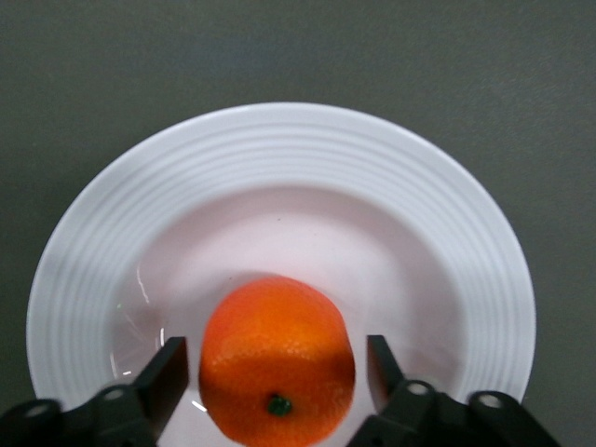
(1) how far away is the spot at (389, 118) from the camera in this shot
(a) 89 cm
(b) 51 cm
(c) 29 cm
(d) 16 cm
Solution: d
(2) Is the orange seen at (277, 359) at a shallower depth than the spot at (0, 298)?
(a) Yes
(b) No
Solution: a
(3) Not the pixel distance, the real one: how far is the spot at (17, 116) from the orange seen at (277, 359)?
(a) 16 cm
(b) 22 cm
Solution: a
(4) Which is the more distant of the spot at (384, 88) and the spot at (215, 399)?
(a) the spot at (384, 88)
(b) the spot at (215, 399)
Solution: a
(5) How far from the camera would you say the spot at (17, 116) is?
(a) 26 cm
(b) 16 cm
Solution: b
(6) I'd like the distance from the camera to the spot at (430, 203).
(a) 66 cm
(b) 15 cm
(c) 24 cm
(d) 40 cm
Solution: b
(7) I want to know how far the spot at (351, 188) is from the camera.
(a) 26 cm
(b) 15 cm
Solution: b
